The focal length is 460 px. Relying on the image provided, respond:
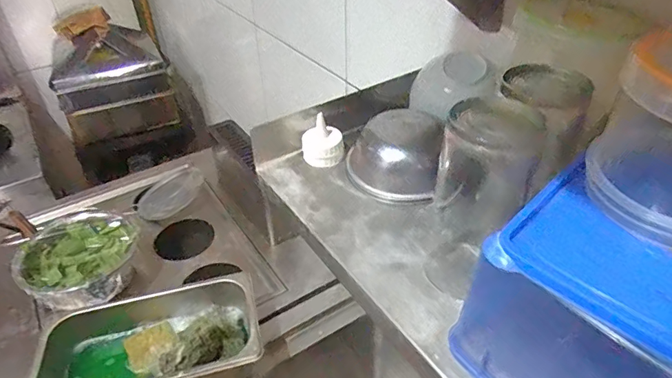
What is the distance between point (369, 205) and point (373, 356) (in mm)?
560

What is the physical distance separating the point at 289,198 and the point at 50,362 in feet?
1.743

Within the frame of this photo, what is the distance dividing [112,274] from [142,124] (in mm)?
940

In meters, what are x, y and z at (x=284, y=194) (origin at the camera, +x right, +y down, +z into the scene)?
(-0.051, 0.006, 0.454)

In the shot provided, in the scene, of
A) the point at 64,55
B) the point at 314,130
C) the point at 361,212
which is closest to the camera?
the point at 361,212

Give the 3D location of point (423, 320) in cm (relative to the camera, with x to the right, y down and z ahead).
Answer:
(6.4, 9.6, 33.5)

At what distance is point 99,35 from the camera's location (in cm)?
154.3

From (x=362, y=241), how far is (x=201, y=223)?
2.285ft

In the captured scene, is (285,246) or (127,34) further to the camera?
(127,34)

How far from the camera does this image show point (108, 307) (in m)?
0.727

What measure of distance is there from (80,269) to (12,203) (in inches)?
25.31

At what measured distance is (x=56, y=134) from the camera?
1504mm

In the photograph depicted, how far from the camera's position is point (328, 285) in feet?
2.838

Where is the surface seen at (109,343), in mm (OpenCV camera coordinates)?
(-362, 246, 727)

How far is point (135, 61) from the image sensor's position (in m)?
1.403

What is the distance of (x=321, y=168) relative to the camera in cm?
48.5

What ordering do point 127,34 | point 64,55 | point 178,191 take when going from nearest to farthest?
1. point 178,191
2. point 127,34
3. point 64,55

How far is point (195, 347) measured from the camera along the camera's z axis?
2.194 ft

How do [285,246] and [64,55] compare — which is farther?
[64,55]

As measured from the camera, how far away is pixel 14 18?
211.0cm

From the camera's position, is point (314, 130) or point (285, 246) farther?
point (285, 246)

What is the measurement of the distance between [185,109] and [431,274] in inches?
58.33

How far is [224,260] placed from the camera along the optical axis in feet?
3.107
